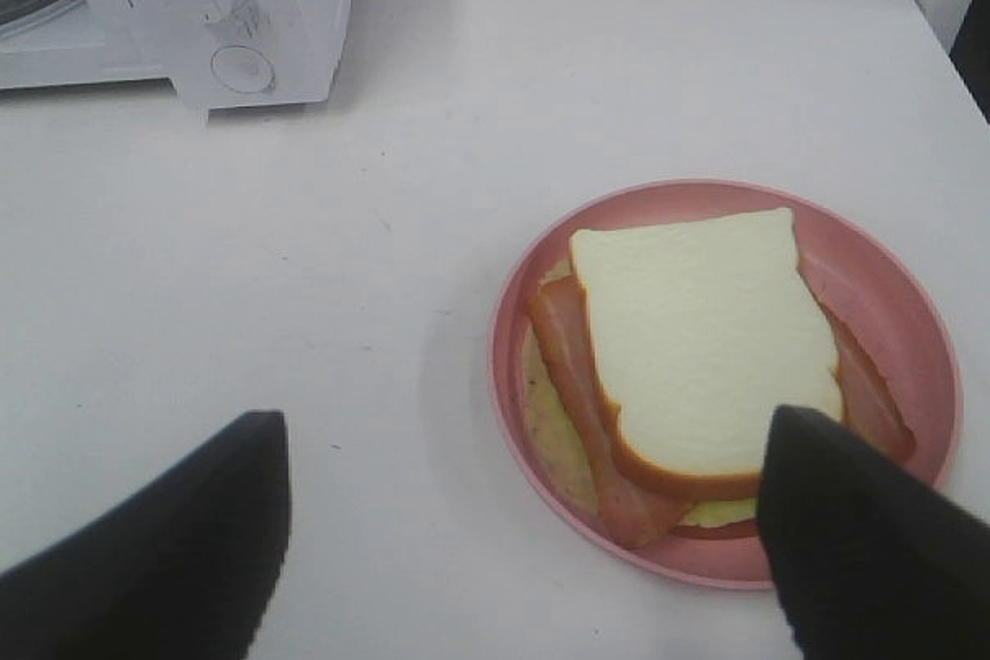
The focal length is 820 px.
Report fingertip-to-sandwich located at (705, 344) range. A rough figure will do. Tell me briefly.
It's 242 mm.
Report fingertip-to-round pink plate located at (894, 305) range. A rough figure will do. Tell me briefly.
It's 324 mm.
